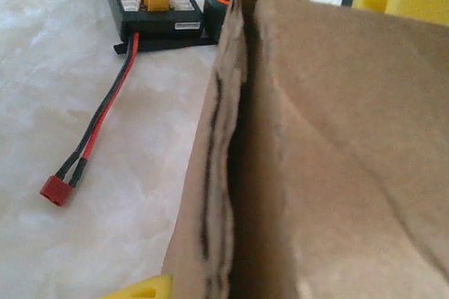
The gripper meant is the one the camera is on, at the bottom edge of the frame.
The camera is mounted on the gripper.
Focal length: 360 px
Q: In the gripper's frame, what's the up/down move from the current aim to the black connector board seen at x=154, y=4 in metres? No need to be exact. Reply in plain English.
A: Jog 0.06 m up.
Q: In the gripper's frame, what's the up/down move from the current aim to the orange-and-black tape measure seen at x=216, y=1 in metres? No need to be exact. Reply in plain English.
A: Jog 0.06 m up.
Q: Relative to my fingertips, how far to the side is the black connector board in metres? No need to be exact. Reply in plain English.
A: Probably 0.02 m to the left.
